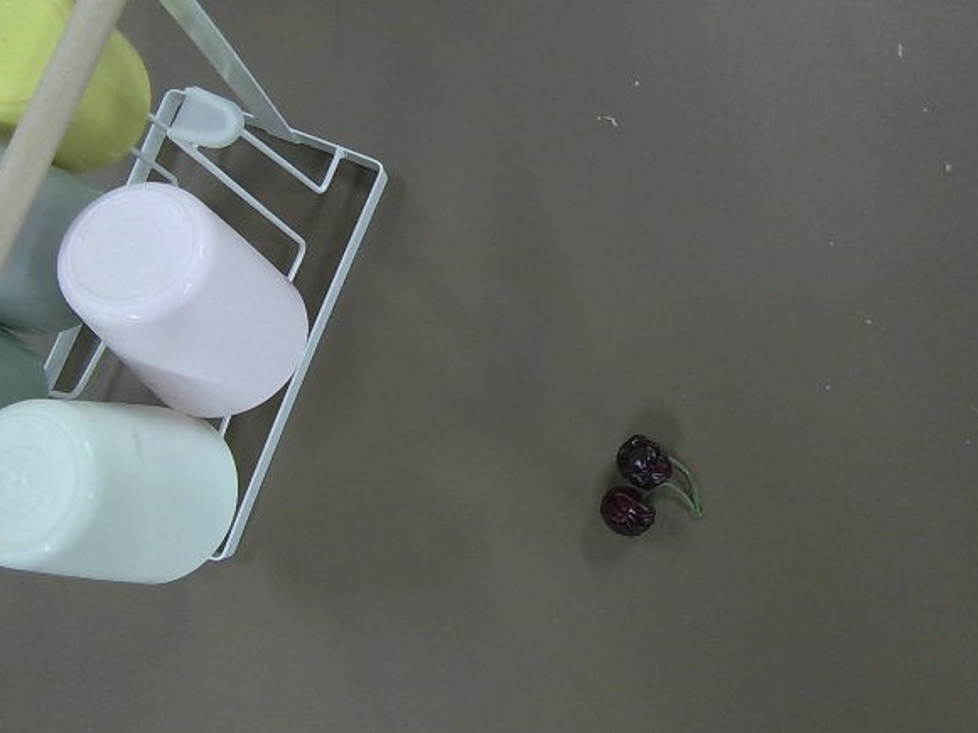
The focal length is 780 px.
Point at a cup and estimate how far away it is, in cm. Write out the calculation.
Pixel: (184, 300)
Endpoints: (90, 206), (275, 391)
Apparent size = √((275 - 90)² + (391 - 206)²) = 262 px
Actual size ≈ 9.8 cm
Distance = focal length · actual size / apparent size = 780 · 9.8 / 262 = 29.2 cm
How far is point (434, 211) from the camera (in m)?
0.43
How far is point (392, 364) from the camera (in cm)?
42.0
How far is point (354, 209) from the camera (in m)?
0.43
